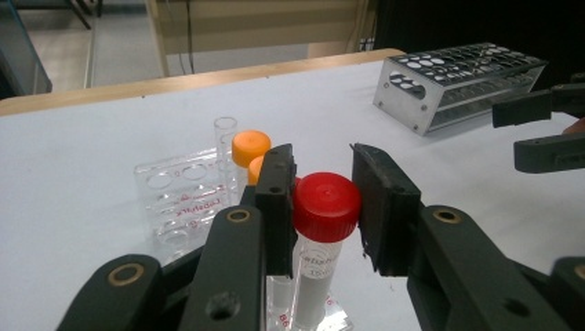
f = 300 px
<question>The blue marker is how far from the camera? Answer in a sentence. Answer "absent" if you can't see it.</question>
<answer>absent</answer>
<question>Tell me how far into the scene the point at (502,184) sits, measured from the camera. Tell me briefly.</question>
<answer>Somewhere near 33.6 cm.</answer>
<question>Locate the red-capped tube and estimate the distance from the camera (centimetres). Answer "absent" if you can't see it.</question>
<answer>(326,207), 9.4 cm</answer>
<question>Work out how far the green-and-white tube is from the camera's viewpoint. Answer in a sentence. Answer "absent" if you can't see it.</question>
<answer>absent</answer>
<question>The point at (209,282) — depth? Answer in a sentence.</question>
<answer>I'd say 5.3 cm.</answer>
